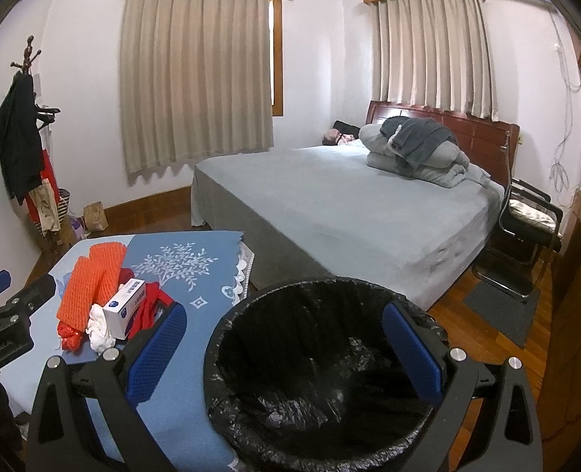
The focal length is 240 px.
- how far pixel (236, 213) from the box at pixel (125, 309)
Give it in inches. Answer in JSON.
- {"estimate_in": 33.8}
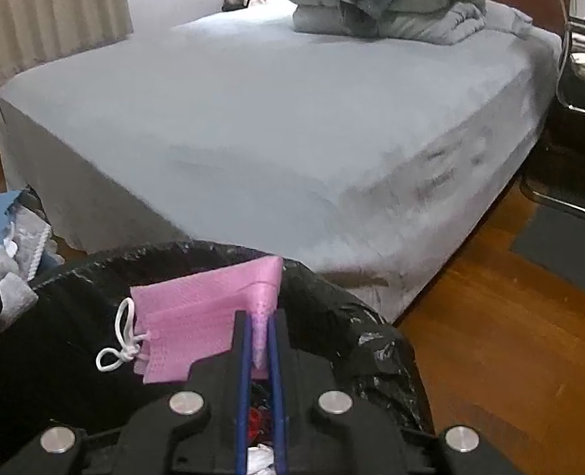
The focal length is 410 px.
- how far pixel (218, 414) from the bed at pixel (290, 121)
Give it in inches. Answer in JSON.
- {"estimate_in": 24.6}
